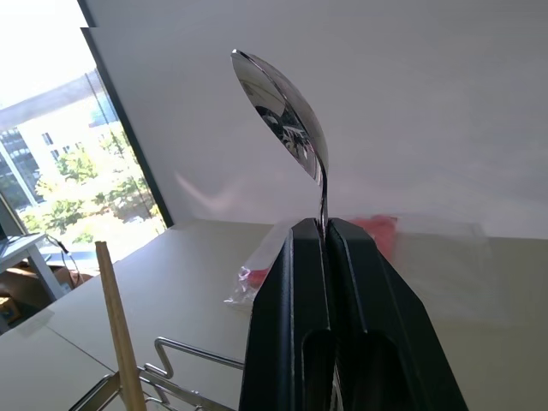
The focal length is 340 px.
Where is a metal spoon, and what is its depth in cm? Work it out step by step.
Position in the image: (275, 98)
Edges: (282, 142), (318, 123)
Size in pixels = sqrt((318 - 282)^2 + (142 - 123)^2) = 41 px
Physical size: about 1.3 cm
Depth = focal length * physical size / size in pixels = 340 * 1.3 / 41 = 10.8 cm
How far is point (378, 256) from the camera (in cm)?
7.2
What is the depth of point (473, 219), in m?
0.467
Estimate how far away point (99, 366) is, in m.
0.456
